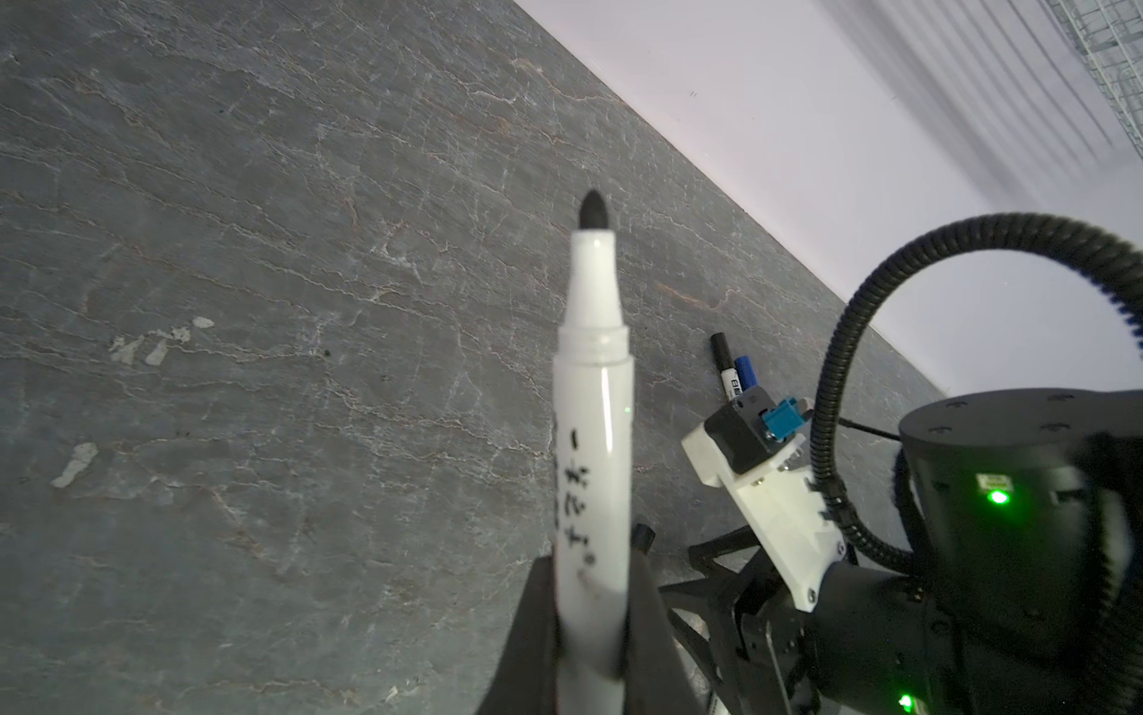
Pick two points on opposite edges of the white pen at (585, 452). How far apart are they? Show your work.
Physical size ~ 1.2 cm
Opposite edges: (555, 452), (630, 452)
Size in the image = 630 - 555 = 75 px
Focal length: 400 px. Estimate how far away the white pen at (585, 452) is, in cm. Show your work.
Distance from the camera = focal length * physical size / size in the image = 400 * 1.2 / 75 = 6.4 cm
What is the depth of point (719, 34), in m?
0.41
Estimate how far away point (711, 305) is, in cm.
40.9
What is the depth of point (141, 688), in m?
0.15
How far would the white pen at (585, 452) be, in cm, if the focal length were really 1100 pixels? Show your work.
Distance from the camera = focal length * physical size / size in the image = 1100 * 1.2 / 75 = 17.6 cm
